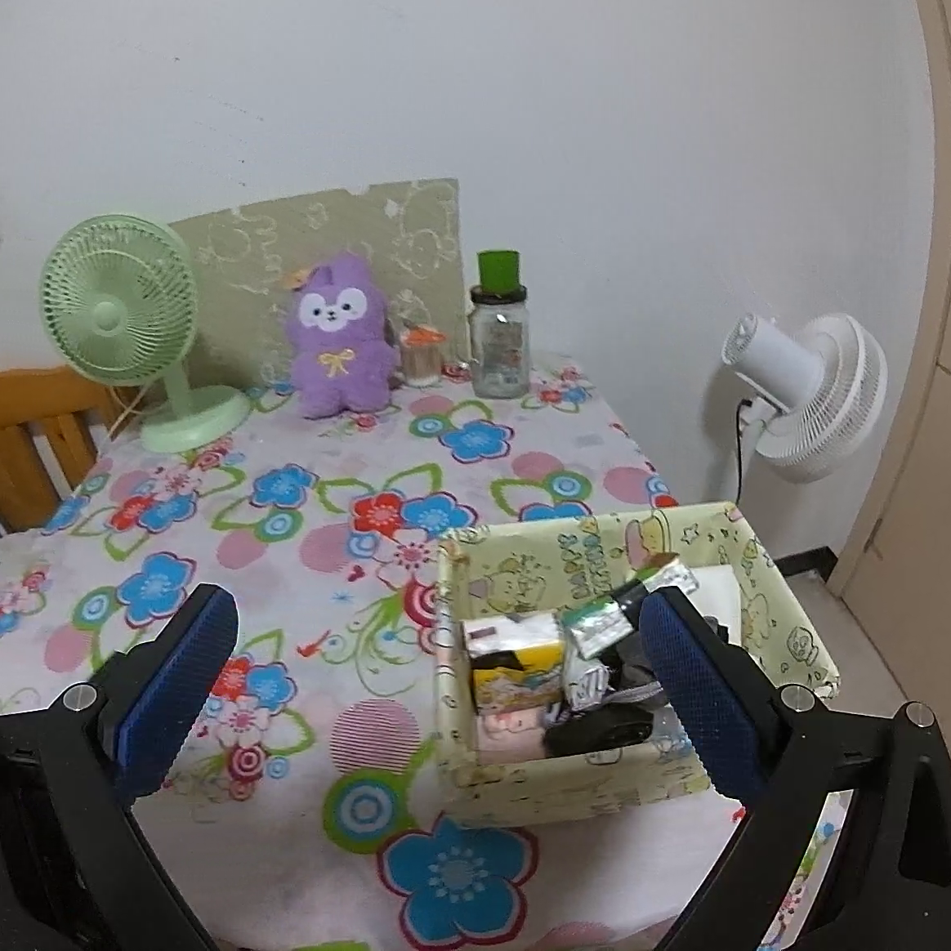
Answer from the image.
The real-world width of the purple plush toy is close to 130 mm.
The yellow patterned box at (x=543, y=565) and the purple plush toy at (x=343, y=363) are 417 mm apart.
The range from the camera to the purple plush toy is 629 mm.
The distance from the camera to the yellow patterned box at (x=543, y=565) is 304 mm.
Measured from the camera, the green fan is 465 mm away.
